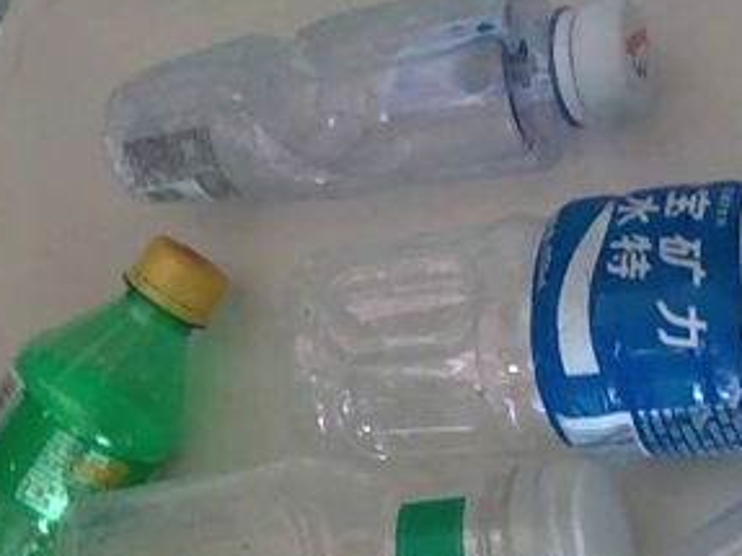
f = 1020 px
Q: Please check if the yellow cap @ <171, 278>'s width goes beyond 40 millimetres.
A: no
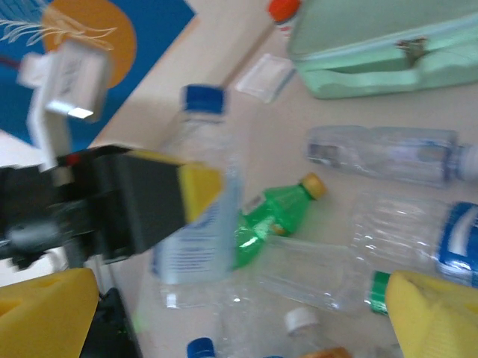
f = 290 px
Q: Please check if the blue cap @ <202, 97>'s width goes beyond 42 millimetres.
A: no
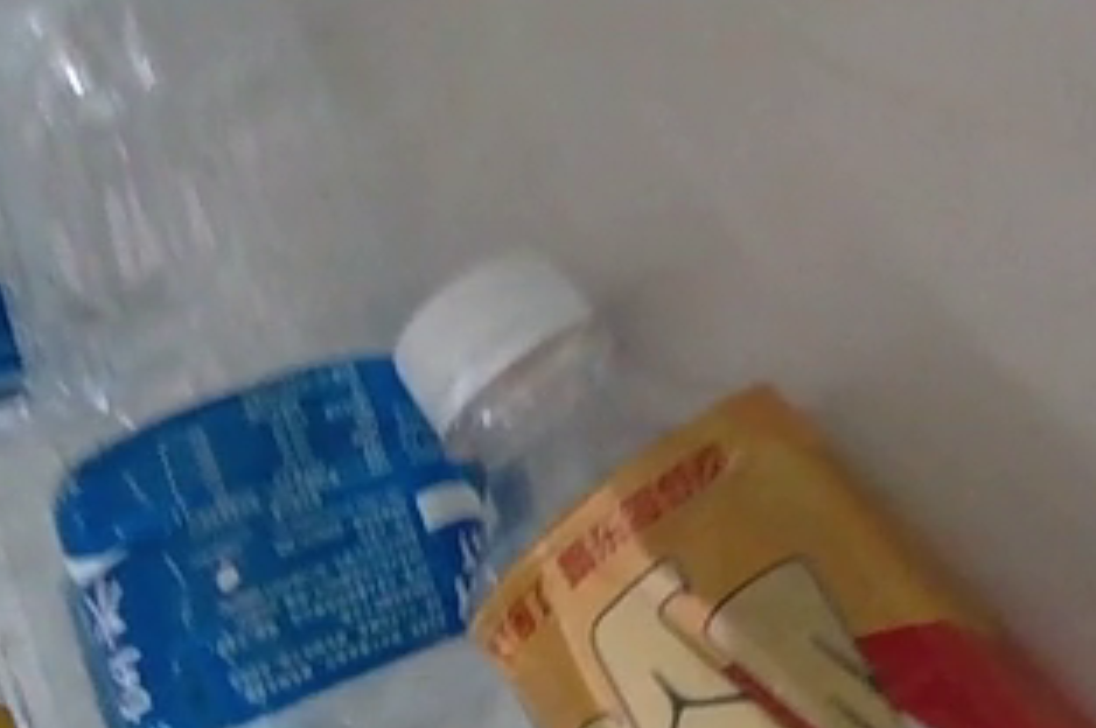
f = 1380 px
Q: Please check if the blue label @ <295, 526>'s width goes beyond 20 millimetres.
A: yes
